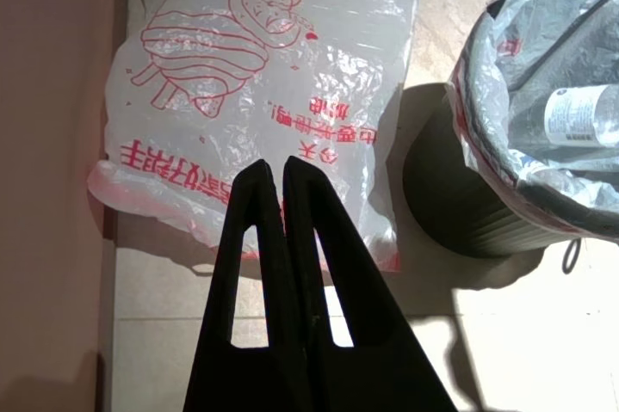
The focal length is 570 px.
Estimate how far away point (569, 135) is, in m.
0.581
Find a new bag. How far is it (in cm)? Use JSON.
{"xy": [246, 76], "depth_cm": 68.0}
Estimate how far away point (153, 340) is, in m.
0.736
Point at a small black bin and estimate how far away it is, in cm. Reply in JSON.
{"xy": [451, 201], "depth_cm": 66.7}
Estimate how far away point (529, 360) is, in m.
0.714
